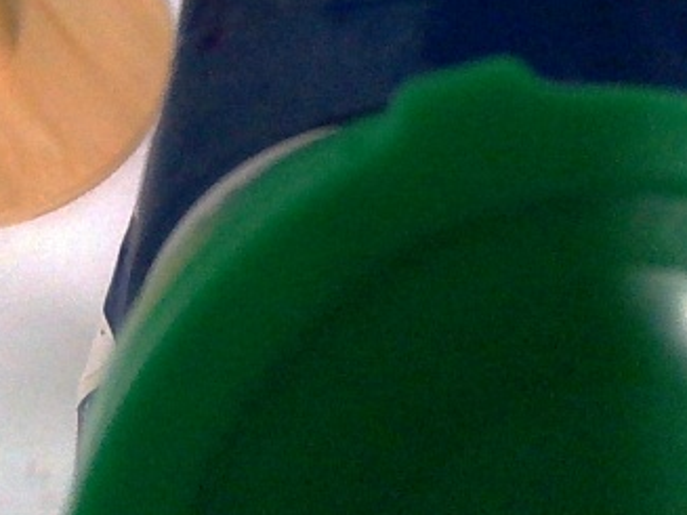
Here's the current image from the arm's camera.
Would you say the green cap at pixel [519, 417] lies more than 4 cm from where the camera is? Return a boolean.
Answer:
true
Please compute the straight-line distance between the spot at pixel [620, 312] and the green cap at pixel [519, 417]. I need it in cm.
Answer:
1.5
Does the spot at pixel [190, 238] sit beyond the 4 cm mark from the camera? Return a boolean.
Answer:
true
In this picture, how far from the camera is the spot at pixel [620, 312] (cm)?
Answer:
9.0
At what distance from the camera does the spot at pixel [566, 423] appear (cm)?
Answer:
8.6
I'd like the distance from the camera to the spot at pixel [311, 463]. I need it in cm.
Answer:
8.7
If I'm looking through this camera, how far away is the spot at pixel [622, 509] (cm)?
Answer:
8.5
